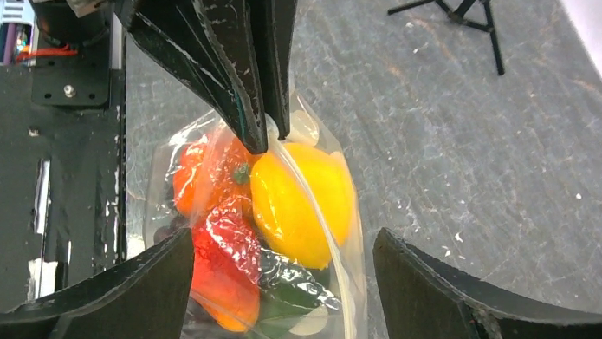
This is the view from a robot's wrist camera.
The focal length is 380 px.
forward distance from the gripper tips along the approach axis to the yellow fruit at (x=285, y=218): 0.05 m
